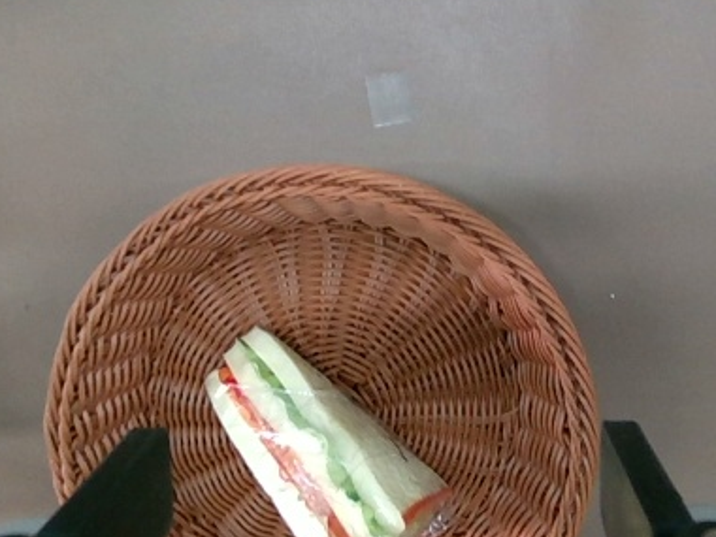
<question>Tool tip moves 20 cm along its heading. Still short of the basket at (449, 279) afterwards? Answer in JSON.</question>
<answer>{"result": true}</answer>
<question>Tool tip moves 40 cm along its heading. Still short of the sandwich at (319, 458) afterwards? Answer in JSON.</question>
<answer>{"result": false}</answer>
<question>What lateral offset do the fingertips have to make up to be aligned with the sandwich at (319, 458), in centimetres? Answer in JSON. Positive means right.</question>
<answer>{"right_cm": -4.3}</answer>
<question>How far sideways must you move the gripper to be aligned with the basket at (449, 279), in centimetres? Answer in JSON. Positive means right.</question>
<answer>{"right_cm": 2.2}</answer>
